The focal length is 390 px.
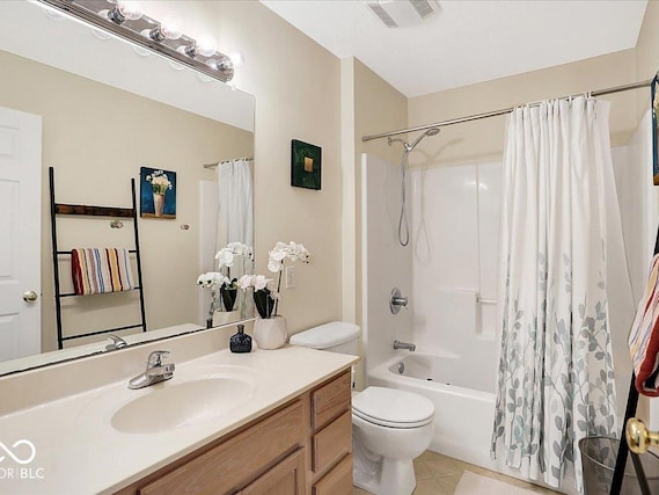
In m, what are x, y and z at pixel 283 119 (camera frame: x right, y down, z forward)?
(-0.25, -0.69, 2.08)

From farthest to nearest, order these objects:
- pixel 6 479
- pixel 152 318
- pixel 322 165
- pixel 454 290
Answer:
pixel 454 290 > pixel 322 165 > pixel 152 318 > pixel 6 479

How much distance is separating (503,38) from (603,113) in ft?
2.46

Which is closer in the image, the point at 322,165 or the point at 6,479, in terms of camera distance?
the point at 6,479

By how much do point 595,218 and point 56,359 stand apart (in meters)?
2.36

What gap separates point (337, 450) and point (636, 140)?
229cm

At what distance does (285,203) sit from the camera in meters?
2.10

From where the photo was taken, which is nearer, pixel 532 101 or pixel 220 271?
pixel 220 271

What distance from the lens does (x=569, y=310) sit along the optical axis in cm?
194

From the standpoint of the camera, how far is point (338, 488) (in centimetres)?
154

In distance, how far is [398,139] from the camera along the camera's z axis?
289cm

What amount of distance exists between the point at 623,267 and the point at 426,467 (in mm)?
1507

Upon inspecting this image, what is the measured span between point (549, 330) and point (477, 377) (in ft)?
3.39

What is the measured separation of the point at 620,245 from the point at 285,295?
1700 mm

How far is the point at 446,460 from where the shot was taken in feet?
7.61

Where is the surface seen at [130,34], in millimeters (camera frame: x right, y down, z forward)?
(-728, -778, 1406)

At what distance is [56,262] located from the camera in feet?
4.00

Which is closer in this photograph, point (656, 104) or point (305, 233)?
point (656, 104)

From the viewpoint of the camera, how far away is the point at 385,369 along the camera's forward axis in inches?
104

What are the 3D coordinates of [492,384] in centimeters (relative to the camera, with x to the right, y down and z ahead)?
(117, 98, 280)

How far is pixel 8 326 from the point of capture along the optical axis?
1.12m

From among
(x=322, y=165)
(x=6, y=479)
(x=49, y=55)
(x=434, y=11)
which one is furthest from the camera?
(x=322, y=165)

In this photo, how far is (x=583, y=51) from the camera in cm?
249
